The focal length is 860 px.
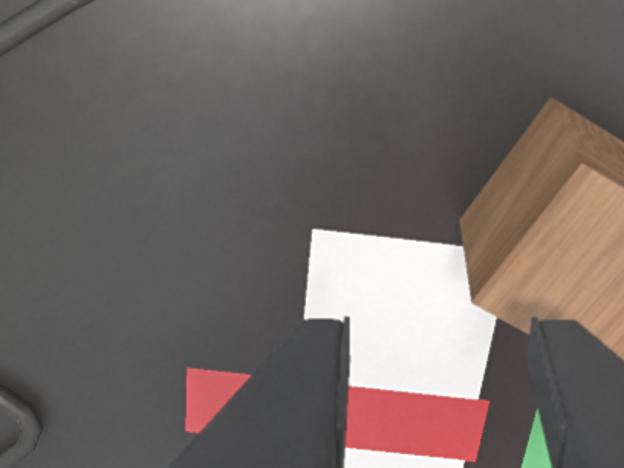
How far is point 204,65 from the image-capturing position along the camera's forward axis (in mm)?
183

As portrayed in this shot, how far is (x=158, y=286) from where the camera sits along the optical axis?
0.211 m

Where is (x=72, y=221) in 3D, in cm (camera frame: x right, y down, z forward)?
(-5.5, -0.3, 20.4)

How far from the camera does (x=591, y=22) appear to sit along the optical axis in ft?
0.561

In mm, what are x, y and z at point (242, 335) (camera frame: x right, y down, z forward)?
(-17, 25, 216)

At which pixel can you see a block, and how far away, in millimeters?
(586,234), 155 millimeters

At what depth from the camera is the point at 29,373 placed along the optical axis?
227 mm

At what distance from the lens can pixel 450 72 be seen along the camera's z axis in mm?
179

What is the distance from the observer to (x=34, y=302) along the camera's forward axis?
8.51 inches

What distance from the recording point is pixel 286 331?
0.214 metres

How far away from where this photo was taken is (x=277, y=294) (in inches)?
8.23
